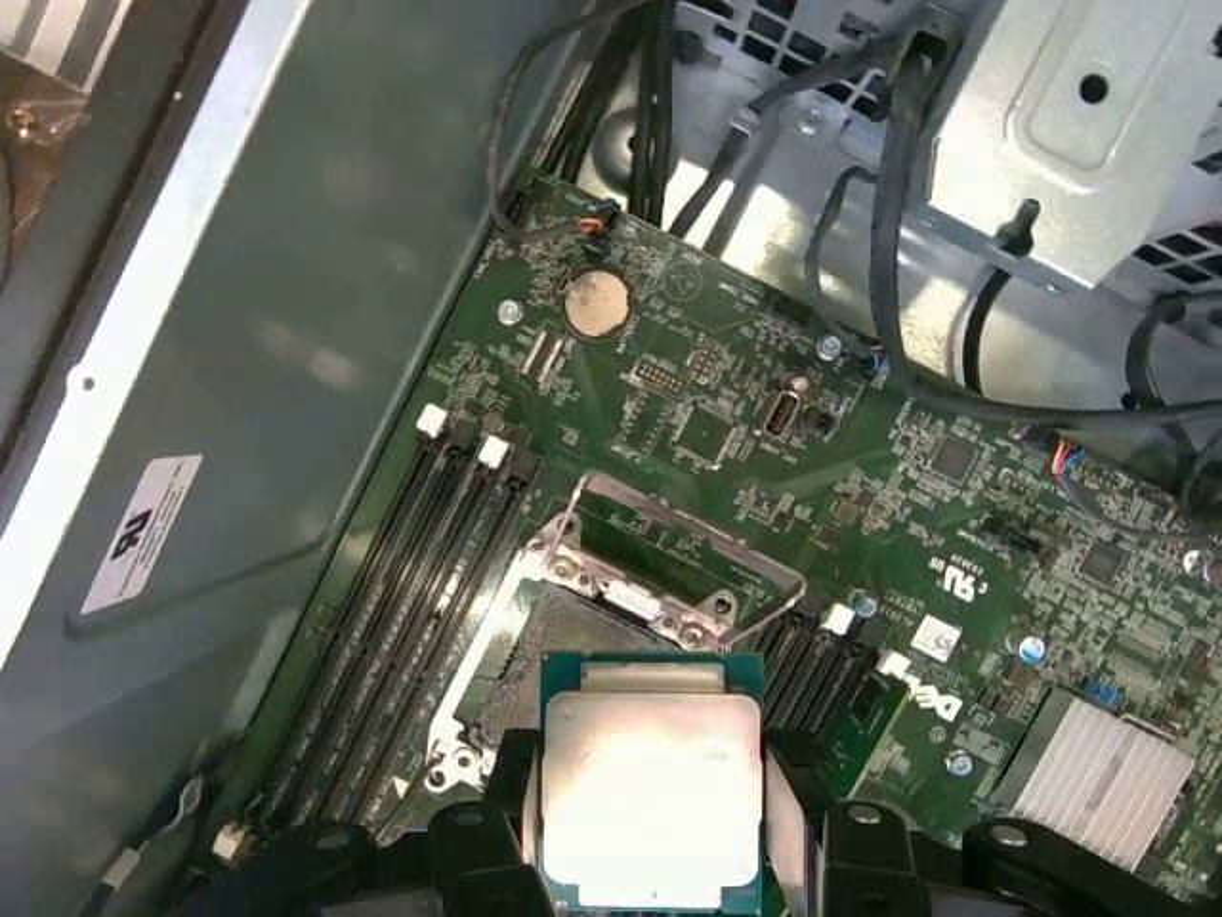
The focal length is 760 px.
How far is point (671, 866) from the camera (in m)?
0.150
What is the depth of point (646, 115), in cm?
24.4
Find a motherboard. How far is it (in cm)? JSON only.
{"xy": [625, 409], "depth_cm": 24.2}
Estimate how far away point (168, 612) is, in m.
0.159
